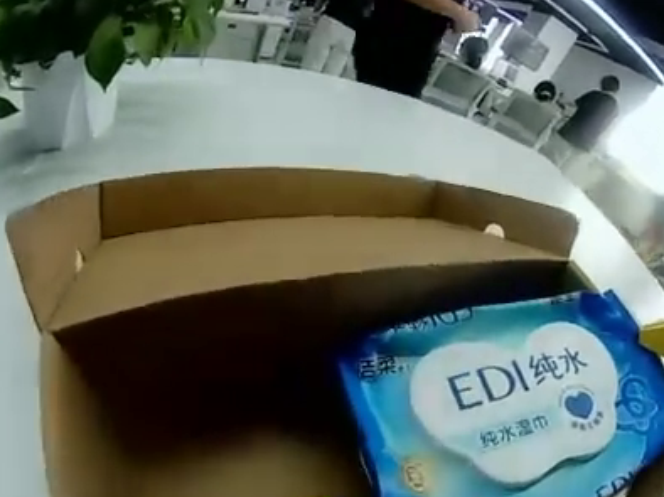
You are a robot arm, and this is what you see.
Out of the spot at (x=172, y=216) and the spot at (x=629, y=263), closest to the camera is the spot at (x=172, y=216).
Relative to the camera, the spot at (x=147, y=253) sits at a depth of 0.162 m.
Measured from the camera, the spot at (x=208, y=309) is 0.114 m away.
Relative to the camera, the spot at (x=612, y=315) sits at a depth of 0.155 m.
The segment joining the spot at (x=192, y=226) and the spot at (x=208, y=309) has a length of 0.133 m.
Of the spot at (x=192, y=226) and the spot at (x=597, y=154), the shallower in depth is the spot at (x=192, y=226).
